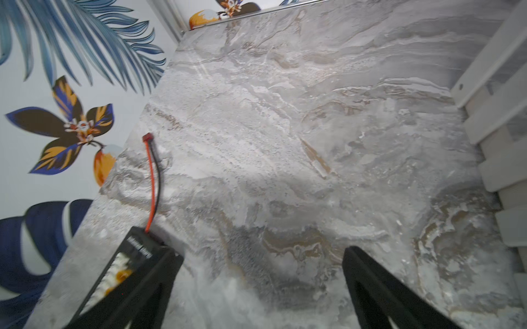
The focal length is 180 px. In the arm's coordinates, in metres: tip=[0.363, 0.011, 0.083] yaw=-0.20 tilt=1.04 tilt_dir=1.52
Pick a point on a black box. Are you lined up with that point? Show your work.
Black box: pixel (122, 270)
Where the gripper would land, going straight down: (281, 265)
Error right in the image ~ -0.146 m
Error up in the image ~ -0.003 m
Image right, in the arm's axes = (cos(yaw), sin(yaw)) = (cos(-0.20), sin(-0.20)) = (0.980, -0.199)
Image up, in the arm's axes = (-sin(yaw), cos(yaw)) = (0.199, 0.980)
Move = error right * image right + error up * image up = -0.146 * (0.980, -0.199) + (-0.003) * (0.199, 0.980) = (-0.144, 0.026) m
Goal = tip + move = (0.363, 0.011) + (-0.144, 0.026) = (0.219, 0.037) m
Length of the move = sqrt((-0.144)**2 + 0.026**2) = 0.146 m
Lined up (within 0.02 m)? 0.146 >= 0.02, so no
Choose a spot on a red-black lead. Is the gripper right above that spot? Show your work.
Red-black lead: pixel (155, 183)
Where the gripper would land, going straight down: (281, 265)
Error right in the image ~ -0.154 m
Error up in the image ~ 0.086 m
Image right, in the arm's axes = (cos(yaw), sin(yaw)) = (cos(-0.20), sin(-0.20)) = (0.980, -0.199)
Image up, in the arm's axes = (-sin(yaw), cos(yaw)) = (0.199, 0.980)
Move = error right * image right + error up * image up = -0.154 * (0.980, -0.199) + 0.086 * (0.199, 0.980) = (-0.134, 0.115) m
Goal = tip + move = (0.363, 0.011) + (-0.134, 0.115) = (0.229, 0.126) m
Length of the move = sqrt((-0.134)**2 + 0.115**2) = 0.177 m
Lined up (within 0.02 m)? 0.177 >= 0.02, so no
